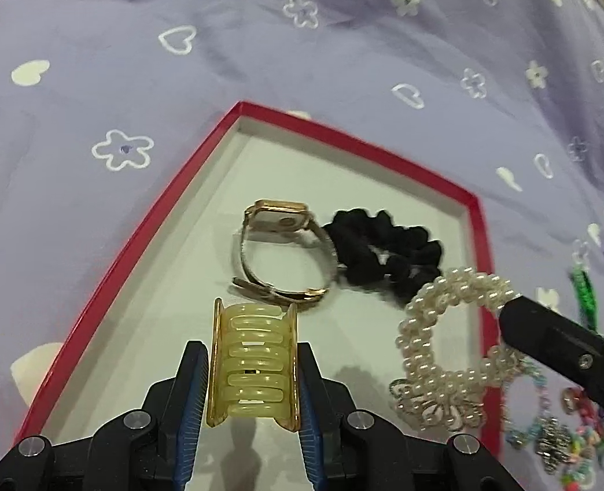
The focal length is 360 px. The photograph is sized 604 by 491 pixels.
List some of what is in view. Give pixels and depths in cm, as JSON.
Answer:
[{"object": "black scrunchie", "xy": [386, 253], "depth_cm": 22.2}, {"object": "gold watch", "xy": [280, 253], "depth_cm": 21.4}, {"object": "purple bedspread", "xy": [89, 55], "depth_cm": 24.8}, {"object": "red-rimmed white tray", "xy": [160, 229], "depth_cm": 18.8}]

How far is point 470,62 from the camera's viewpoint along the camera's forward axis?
40.1 centimetres

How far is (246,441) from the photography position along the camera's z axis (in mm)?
143

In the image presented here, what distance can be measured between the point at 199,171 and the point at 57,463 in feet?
0.66

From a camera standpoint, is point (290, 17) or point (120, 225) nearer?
point (120, 225)

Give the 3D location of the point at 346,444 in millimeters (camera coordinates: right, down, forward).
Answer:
(12, 45, 73)

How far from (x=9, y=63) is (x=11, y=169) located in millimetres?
149

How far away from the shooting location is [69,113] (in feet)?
0.69

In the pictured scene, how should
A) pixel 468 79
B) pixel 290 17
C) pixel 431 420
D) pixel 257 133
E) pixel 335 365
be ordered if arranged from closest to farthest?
1. pixel 431 420
2. pixel 335 365
3. pixel 257 133
4. pixel 290 17
5. pixel 468 79

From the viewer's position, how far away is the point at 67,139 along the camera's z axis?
20.0 cm

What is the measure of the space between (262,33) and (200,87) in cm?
10.0

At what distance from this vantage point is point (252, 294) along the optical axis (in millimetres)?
190

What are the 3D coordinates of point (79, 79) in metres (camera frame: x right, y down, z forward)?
(-0.178, -0.143, 0.232)

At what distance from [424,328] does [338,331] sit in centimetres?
6.1

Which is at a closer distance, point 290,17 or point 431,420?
point 431,420

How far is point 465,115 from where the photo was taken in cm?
37.5

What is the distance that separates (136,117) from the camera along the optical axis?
232 millimetres

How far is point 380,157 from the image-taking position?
0.28m
